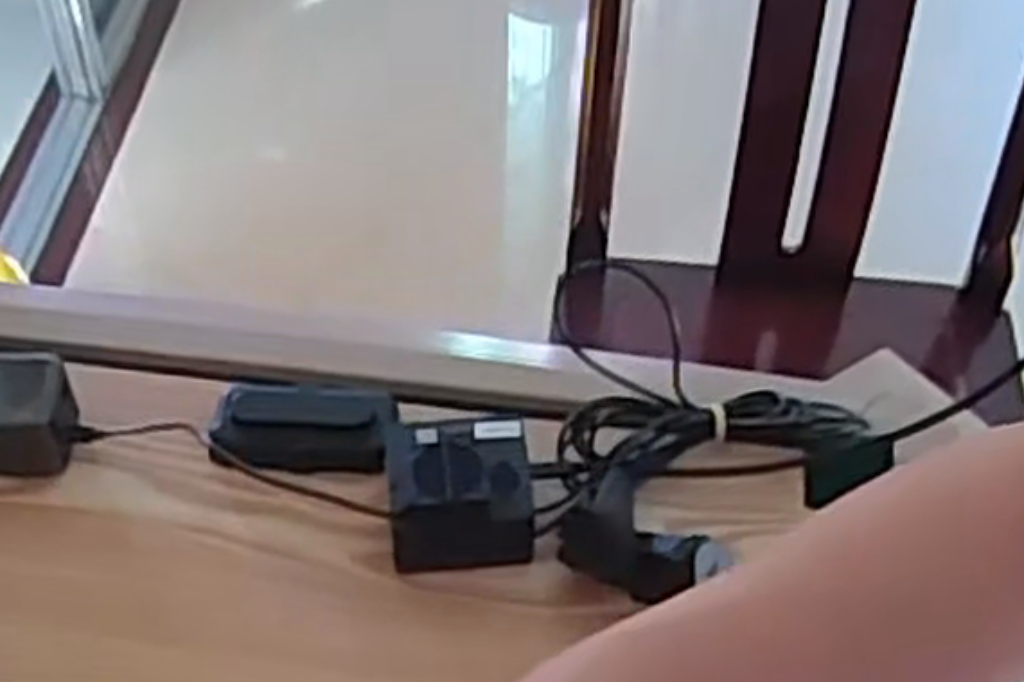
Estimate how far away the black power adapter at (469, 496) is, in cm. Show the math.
Edge pixels: (459, 419), (459, 571)
True span ≈ 8.3 cm
Span in the image = 571 − 419 = 152 px
Focal length ≈ 1420 px
Depth = focal length × true span / span in the image = 1420 × 8.3 / 152 = 77.5 cm
